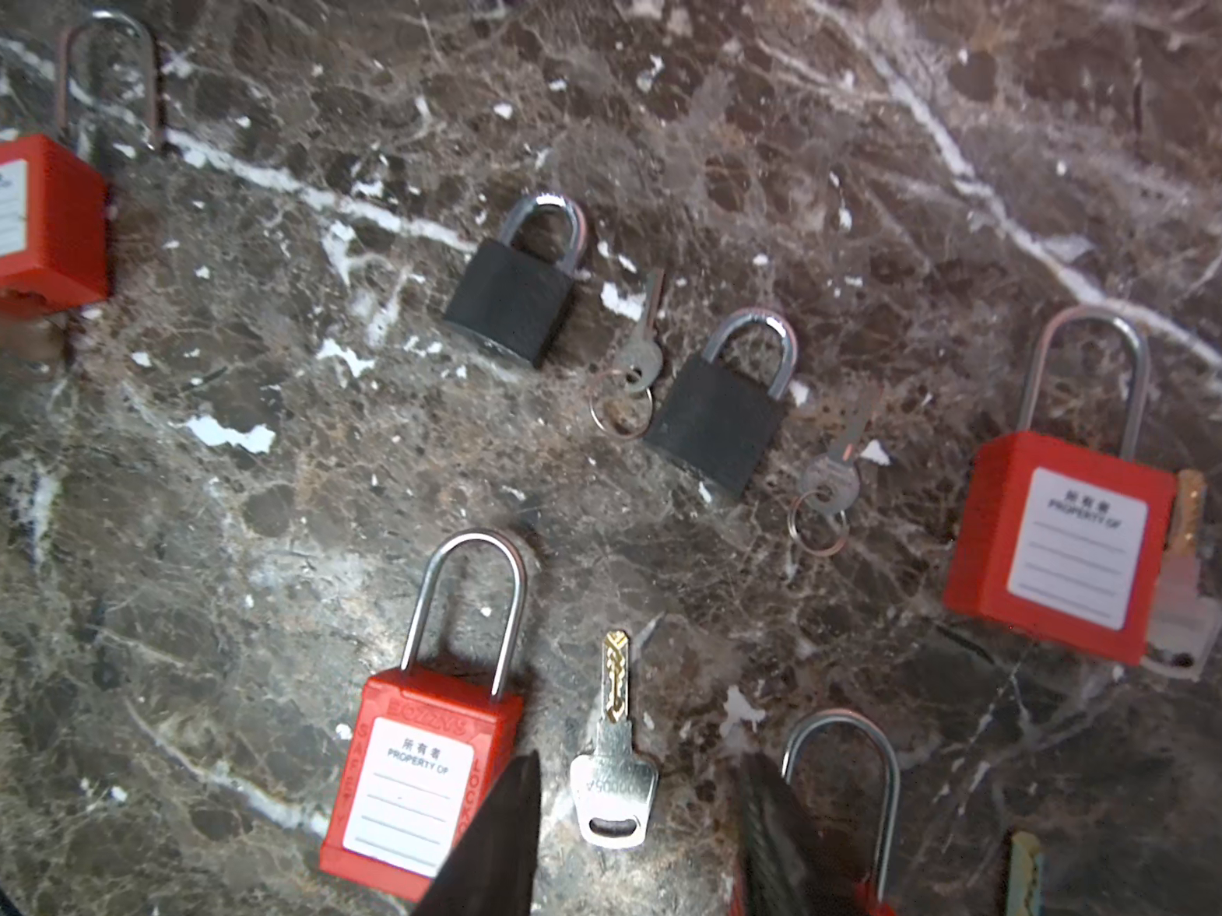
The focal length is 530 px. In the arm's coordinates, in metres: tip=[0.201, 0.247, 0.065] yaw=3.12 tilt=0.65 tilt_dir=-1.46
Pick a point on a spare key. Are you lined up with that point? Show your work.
Spare key: at (1020, 881)
Spot straight below the gripper: (647, 708)
Error right in the image ~ 0.097 m
Error up in the image ~ -0.039 m
Image right, in the arm's axes = (cos(yaw), sin(yaw)) = (cos(3.12), sin(3.12)) = (-1.000, 0.022)
Image up, in the arm's axes = (-sin(yaw), cos(yaw)) = (-0.022, -1.000)
Move = error right * image right + error up * image up = 0.097 * (-1.000, 0.022) + (-0.039) * (-0.022, -1.000) = (-0.096, 0.041) m
New position = tip + move = (0.201, 0.247) + (-0.096, 0.041) = (0.105, 0.288) m
Distance to move = sqrt((-0.096)**2 + 0.041**2) = 0.104 m
Lined up (within 0.02 m)? 0.104 >= 0.02, so no
